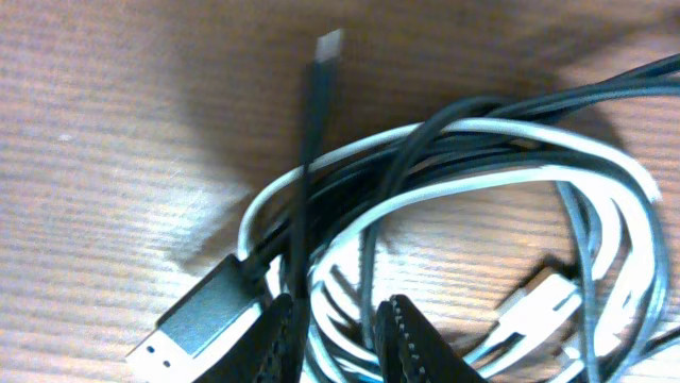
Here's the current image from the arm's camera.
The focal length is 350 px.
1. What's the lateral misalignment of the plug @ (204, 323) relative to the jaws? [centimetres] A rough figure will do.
left 4
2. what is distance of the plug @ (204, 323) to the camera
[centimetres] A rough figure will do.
10
